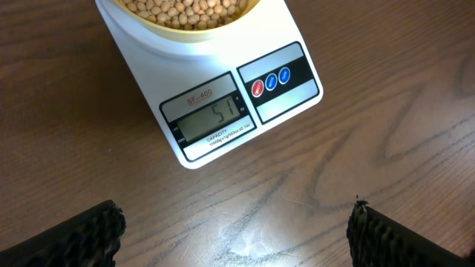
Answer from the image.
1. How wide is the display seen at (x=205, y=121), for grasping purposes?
2.0 cm.
